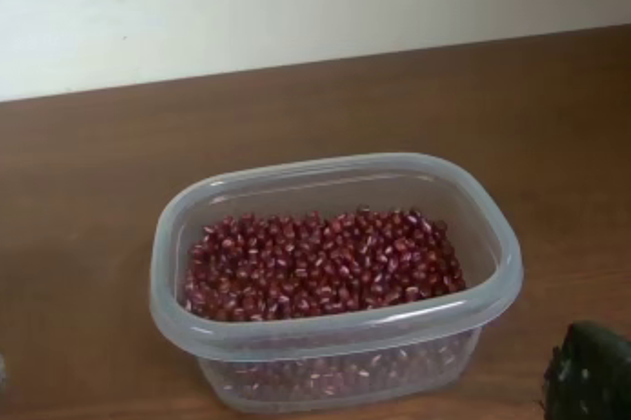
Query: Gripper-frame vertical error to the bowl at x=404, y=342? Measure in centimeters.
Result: Down by 9.7 centimeters.
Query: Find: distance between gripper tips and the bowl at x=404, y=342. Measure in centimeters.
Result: 14.8 centimeters.
